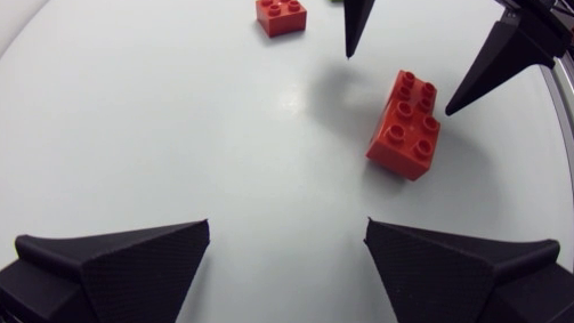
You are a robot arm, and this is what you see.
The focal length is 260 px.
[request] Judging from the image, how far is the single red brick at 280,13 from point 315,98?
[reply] Approx. 7.4 cm.
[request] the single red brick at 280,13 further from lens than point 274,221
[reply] Yes.
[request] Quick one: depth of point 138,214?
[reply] Approx. 12.8 cm.
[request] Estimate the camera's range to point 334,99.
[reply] Approx. 16.0 cm.
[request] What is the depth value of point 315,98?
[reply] Approx. 16.0 cm.
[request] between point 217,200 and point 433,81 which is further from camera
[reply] Point 433,81.
